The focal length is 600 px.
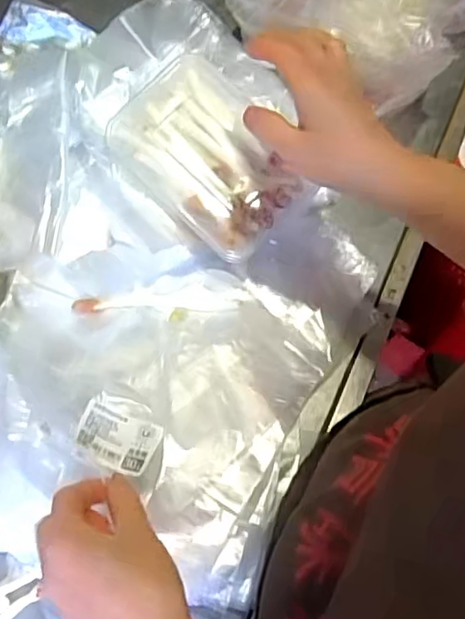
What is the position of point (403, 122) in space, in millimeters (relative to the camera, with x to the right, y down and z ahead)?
(160, -181, 602)

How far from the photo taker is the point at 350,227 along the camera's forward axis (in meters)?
0.55

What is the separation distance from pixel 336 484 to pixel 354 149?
0.21 metres

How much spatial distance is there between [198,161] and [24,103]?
0.18 metres

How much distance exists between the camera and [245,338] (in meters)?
0.48

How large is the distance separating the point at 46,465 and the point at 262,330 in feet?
0.65

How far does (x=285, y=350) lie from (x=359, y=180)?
146 mm

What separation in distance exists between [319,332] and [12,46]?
1.369 feet

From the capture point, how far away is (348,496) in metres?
0.34

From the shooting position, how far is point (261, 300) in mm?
502

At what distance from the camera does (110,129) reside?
50.5cm

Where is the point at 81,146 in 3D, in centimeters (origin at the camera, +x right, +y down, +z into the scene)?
(-13.8, -14.7, 52.6)

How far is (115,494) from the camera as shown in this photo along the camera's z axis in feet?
1.19

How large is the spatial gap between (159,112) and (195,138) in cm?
3.8

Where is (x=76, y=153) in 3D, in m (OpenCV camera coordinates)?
(-0.145, -0.143, 0.535)

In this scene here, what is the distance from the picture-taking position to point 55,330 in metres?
0.46

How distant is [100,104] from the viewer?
1.763ft

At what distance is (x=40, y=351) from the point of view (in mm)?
443
